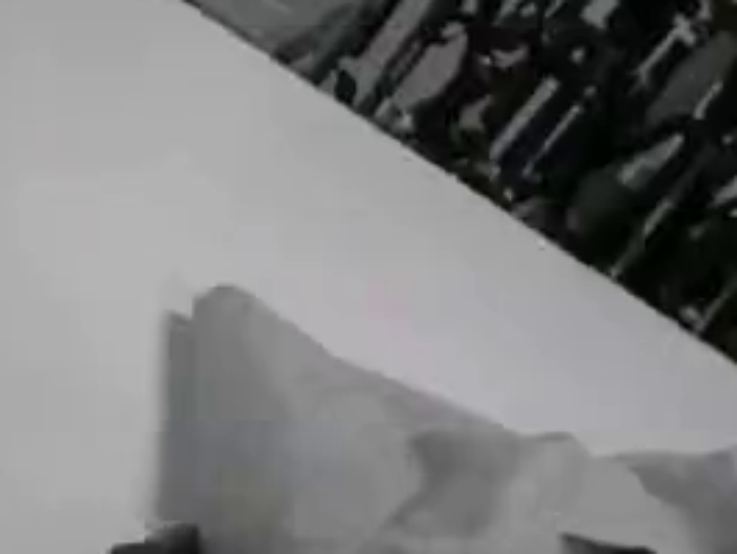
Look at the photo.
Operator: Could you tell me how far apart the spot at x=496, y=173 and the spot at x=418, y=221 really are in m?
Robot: About 0.80 meters apart.
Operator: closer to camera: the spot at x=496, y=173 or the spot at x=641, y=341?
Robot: The spot at x=641, y=341.
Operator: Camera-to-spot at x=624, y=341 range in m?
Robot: I'd say 0.65 meters.
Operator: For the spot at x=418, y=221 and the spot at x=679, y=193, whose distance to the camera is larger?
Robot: The spot at x=679, y=193, by depth.
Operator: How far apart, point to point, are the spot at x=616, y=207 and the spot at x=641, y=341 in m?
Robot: About 0.90 meters, straight-line.
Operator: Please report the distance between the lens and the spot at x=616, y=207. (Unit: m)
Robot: It's about 1.54 meters away.
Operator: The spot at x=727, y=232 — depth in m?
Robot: It's roughly 1.56 meters from the lens.
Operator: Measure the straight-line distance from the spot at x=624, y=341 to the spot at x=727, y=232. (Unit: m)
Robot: The distance is about 1.02 meters.
